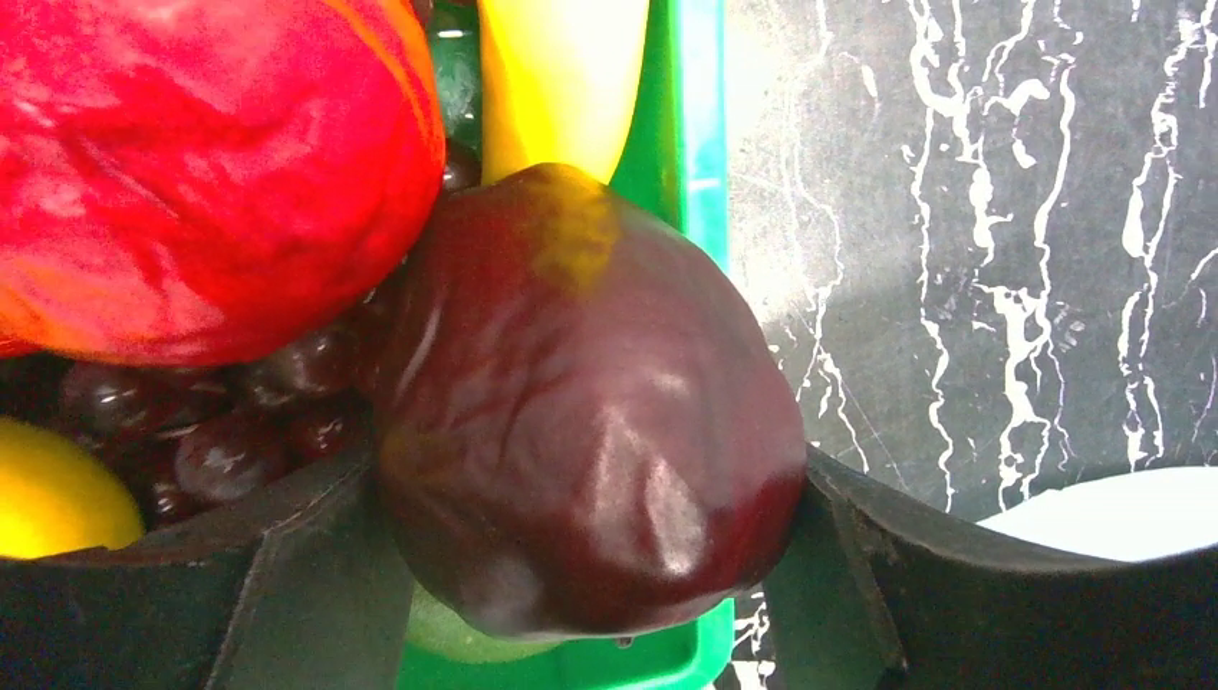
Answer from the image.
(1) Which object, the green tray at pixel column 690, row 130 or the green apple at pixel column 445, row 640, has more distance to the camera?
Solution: My answer is the green apple.
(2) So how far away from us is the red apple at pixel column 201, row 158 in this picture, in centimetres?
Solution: Its depth is about 7.2 cm.
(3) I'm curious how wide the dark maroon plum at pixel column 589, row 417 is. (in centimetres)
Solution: Looks like 6.7 cm.
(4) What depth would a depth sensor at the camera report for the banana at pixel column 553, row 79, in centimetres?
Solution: Approximately 11.9 cm.
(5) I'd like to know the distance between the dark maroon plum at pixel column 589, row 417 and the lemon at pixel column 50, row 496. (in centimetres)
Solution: approx 9.8 cm
